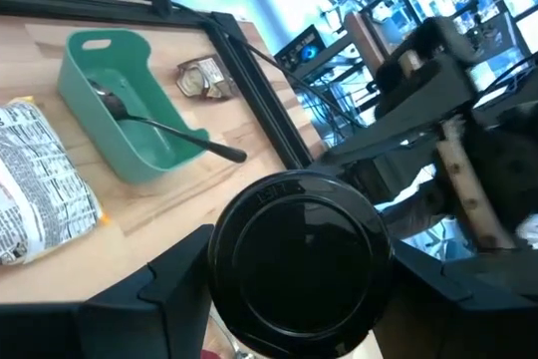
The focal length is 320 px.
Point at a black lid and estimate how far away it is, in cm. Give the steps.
Pixel: (299, 253)
Edges: (210, 266), (390, 262)
Size in pixels = √((390 − 210)² + (266 − 262)²) = 180 px
Real size ≈ 4.4 cm
Distance = focal length × real size / size in pixels = 320 × 4.4 / 180 = 7.8 cm
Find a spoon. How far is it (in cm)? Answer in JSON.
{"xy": [228, 153], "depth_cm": 35.1}
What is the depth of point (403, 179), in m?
0.458
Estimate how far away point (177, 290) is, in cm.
6.6
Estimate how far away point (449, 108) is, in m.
0.159
